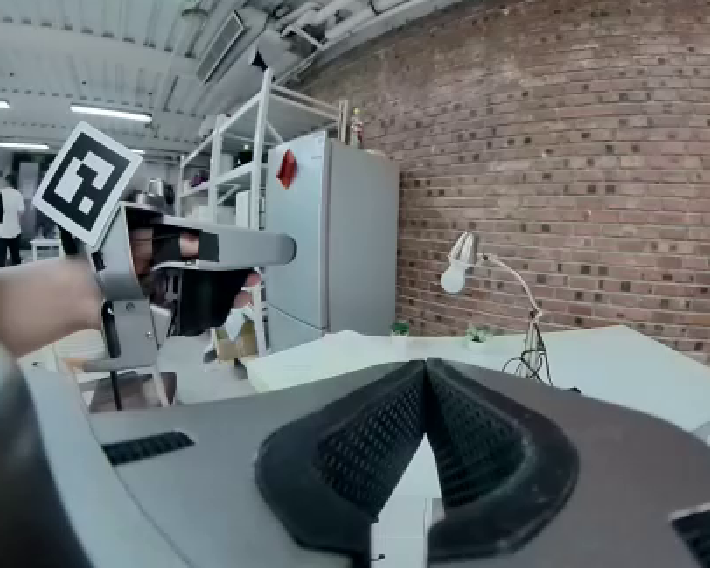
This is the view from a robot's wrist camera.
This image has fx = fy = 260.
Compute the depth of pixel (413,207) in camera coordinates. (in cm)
Approximately 148.5 centimetres
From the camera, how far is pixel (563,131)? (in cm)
Approximately 79.9 centimetres
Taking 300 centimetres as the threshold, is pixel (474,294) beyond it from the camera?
No
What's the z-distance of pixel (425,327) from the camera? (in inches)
Approximately 61.5 inches
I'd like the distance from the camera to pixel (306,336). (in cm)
Approximately 132.8 centimetres
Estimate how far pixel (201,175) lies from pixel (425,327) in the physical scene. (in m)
Approximately 3.287 metres
